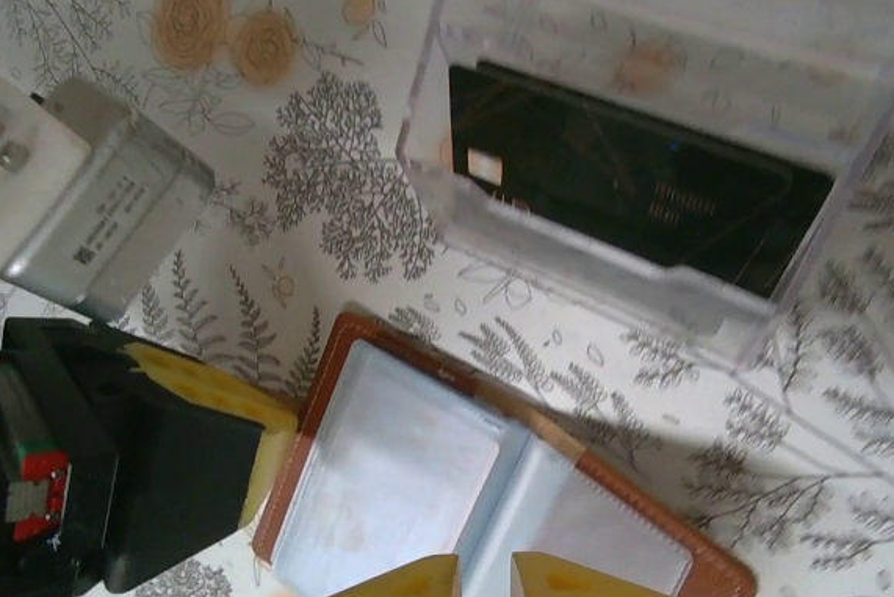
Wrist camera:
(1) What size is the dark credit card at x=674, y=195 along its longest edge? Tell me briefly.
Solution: That's around 9.1 centimetres.
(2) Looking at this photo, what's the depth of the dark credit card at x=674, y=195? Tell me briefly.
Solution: The depth is 14.3 centimetres.
